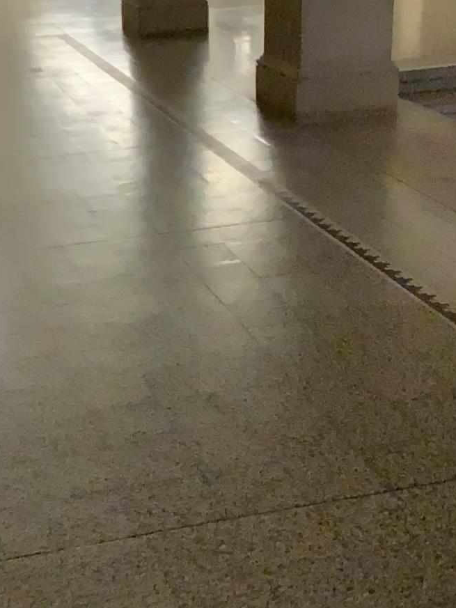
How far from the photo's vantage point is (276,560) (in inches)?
94.3

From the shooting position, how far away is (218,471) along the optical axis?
107 inches

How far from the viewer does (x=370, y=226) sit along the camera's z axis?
4.42m

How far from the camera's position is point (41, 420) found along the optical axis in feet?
9.71

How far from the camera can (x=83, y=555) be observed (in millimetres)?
2404

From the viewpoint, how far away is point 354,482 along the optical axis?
8.82 feet

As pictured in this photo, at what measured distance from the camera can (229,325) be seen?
3.54 metres

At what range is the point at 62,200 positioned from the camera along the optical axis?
4843mm

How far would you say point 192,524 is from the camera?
99.2 inches
